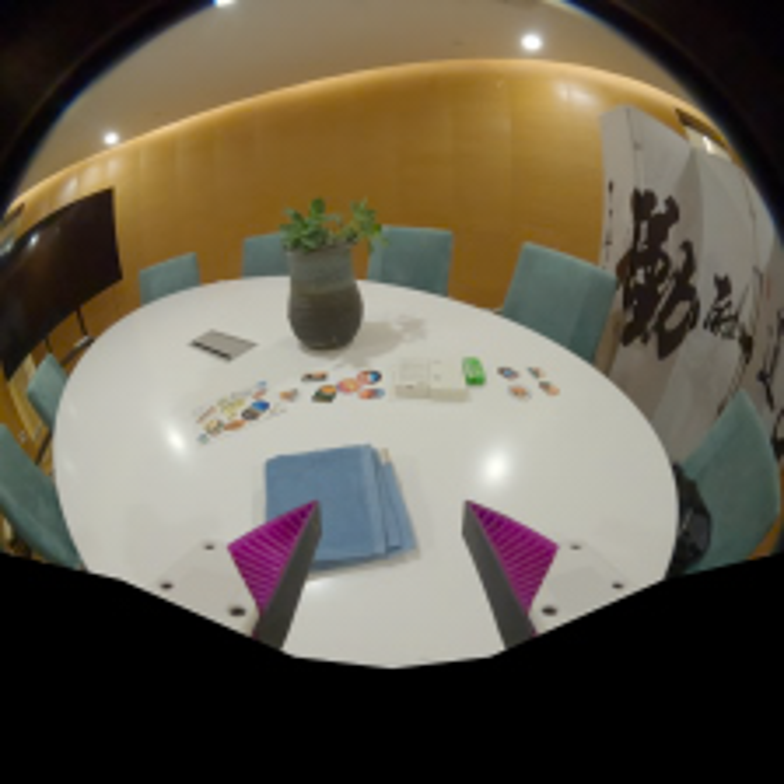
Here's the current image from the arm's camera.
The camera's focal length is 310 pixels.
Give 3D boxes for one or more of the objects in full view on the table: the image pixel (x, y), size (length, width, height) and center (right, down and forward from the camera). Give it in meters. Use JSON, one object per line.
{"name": "folded blue cloth", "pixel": [365, 516], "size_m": [0.188, 0.166, 0.057], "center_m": [-0.077, 0.161, 0.399]}

